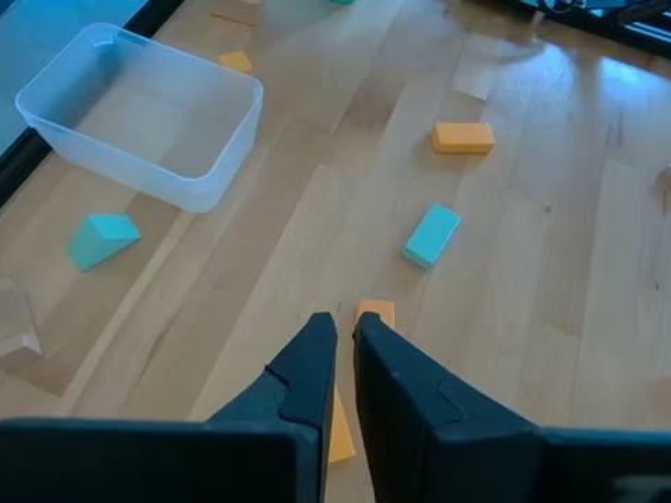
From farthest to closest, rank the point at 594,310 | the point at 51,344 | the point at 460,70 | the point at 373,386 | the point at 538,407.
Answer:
1. the point at 460,70
2. the point at 594,310
3. the point at 538,407
4. the point at 51,344
5. the point at 373,386

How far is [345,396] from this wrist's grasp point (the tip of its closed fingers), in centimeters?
26.7

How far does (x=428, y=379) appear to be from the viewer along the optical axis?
72 mm

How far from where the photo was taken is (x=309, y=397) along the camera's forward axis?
66 mm

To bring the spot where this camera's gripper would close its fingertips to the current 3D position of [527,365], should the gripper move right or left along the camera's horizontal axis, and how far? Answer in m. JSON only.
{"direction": "right", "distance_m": 0.161}

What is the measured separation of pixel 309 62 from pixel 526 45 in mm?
296

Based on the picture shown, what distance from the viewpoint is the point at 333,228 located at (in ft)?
1.422

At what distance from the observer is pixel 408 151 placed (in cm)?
49.5

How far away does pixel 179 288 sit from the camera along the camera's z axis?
38.0cm

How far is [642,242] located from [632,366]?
0.143m

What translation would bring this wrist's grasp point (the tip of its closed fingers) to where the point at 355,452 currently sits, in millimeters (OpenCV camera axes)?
(13, 130, 229)

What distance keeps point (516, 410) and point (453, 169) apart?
9.68 inches

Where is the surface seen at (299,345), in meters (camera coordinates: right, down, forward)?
(-0.007, 0.017, 0.083)

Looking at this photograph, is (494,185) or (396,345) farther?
(494,185)

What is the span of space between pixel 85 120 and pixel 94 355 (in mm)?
245

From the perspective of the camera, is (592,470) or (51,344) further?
(51,344)

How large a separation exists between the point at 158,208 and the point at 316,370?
1.250 ft

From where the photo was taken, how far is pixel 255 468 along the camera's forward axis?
1.39 inches

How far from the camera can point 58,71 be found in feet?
1.291

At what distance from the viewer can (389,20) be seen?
598 mm

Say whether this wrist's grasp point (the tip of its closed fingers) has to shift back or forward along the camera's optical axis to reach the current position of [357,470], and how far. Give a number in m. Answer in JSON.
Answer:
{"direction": "forward", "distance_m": 0.224}

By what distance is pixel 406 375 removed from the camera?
0.074m

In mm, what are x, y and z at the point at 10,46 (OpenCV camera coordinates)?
(-1187, -749, 1557)

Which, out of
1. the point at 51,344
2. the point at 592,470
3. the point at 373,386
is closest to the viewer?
the point at 592,470

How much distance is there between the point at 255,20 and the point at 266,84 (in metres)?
0.113

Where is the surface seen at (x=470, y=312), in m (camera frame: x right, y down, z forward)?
(0.119, 0.054, 0.412)
